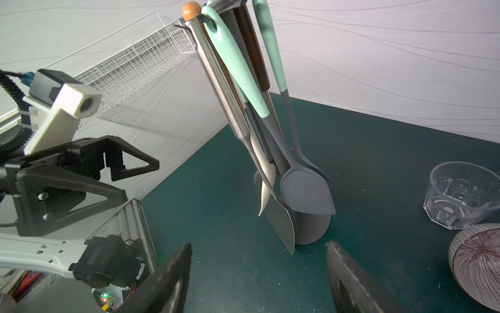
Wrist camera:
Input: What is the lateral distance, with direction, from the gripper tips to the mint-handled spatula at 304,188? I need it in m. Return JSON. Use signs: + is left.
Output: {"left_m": -0.081}
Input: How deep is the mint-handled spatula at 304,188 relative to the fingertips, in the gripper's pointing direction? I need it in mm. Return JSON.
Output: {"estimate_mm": 182}
